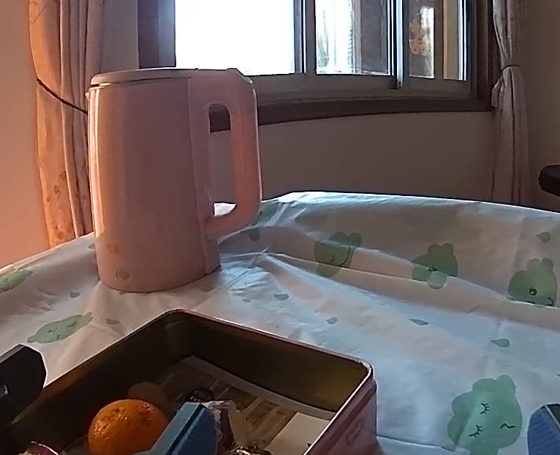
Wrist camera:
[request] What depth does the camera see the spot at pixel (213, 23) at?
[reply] approx. 50.8 inches
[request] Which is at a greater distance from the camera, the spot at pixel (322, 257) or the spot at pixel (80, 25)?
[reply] the spot at pixel (80, 25)
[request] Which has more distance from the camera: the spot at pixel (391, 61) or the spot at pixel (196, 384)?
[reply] the spot at pixel (391, 61)
